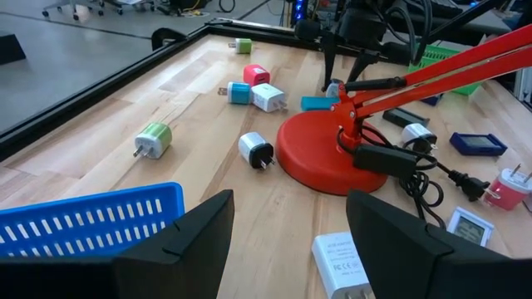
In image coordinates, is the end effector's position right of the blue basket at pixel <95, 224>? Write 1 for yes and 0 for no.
1
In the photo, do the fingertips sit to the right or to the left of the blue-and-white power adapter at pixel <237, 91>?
right
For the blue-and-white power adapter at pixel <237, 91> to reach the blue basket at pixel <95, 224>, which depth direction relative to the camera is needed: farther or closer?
closer
